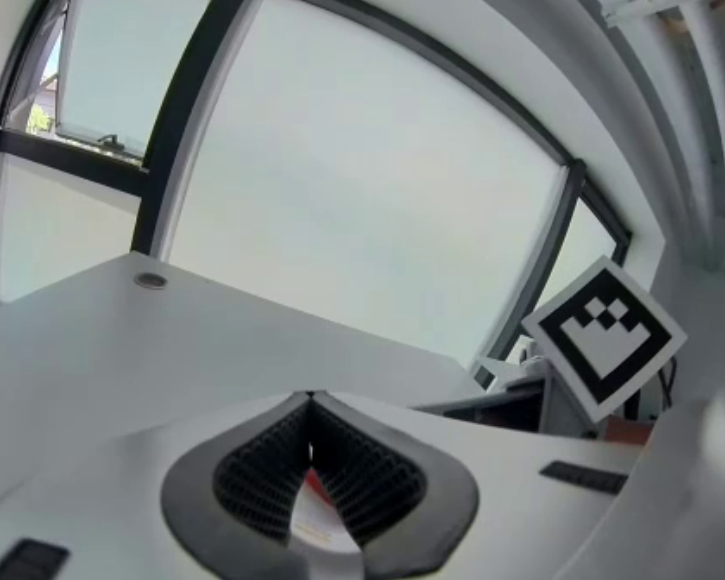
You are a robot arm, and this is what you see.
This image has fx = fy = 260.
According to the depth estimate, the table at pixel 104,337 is twenty-one centimetres from the camera.
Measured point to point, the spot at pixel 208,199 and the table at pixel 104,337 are sixty-three centimetres apart.
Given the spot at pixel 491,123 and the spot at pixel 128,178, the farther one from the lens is the spot at pixel 491,123.
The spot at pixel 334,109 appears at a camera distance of seventy-one centimetres.
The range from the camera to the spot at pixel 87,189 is fifty-two centimetres.
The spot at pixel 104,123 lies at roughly fifty-four centimetres from the camera.
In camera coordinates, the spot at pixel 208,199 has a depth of sixty-nine centimetres.
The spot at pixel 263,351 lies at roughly thirty-six centimetres from the camera.
